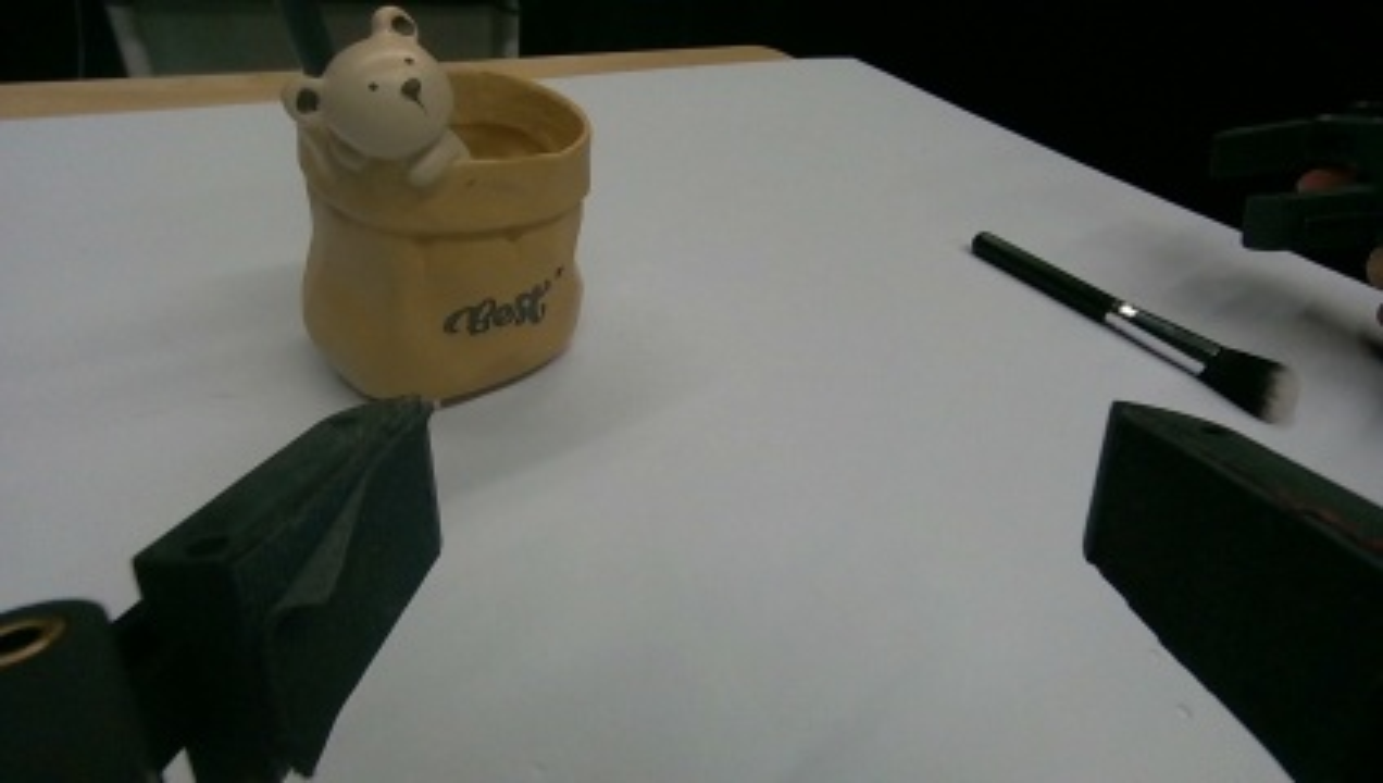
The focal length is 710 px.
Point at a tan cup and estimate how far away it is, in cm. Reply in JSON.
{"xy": [438, 278], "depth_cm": 18.6}
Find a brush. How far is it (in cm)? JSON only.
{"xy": [1254, 383], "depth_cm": 29.4}
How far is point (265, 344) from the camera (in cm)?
22.3
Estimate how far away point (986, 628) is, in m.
0.192
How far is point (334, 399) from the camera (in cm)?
21.1
